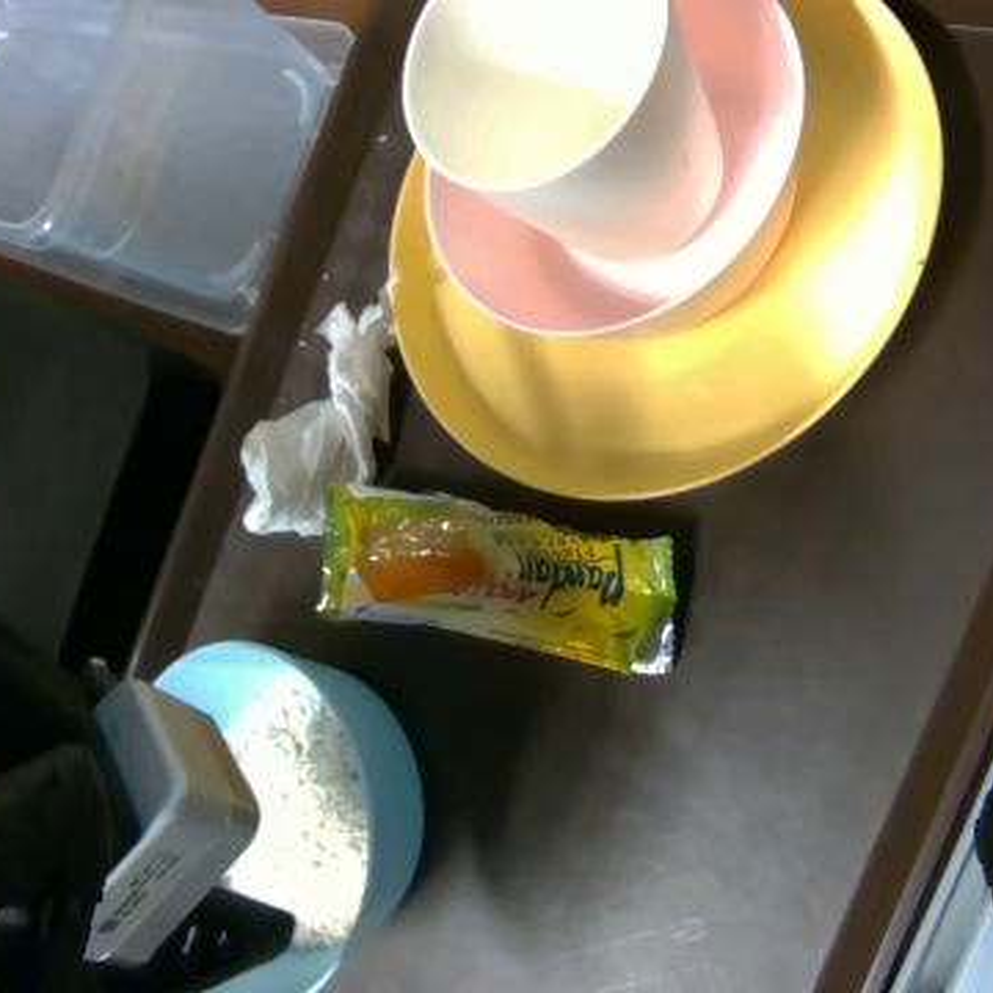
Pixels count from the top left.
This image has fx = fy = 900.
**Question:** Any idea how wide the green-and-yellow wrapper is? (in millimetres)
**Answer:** 43

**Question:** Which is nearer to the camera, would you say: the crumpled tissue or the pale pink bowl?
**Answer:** pale pink bowl

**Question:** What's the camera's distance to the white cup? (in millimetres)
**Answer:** 233

